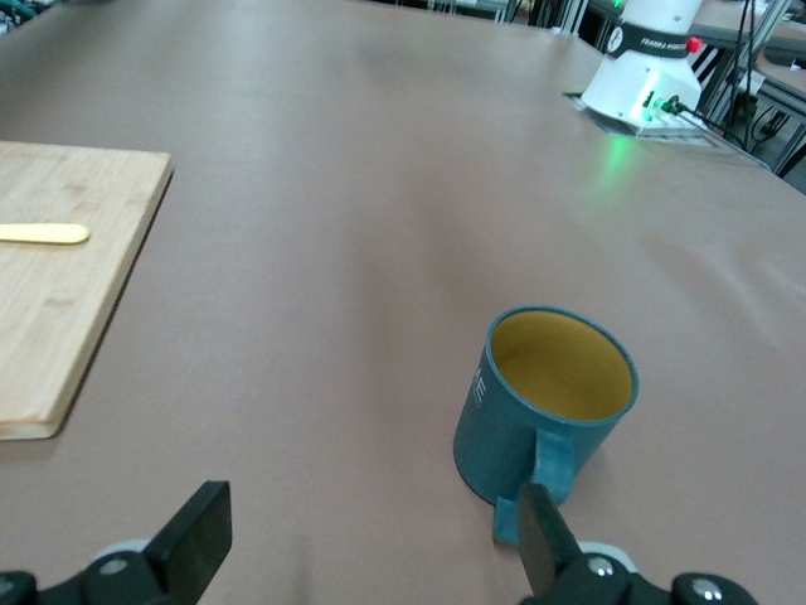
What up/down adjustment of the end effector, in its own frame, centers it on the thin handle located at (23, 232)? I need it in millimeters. up: 101
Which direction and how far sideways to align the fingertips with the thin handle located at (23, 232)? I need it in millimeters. left: 281
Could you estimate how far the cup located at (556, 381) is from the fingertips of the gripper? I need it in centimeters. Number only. 16.6
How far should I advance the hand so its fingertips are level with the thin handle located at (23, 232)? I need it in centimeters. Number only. 21.1
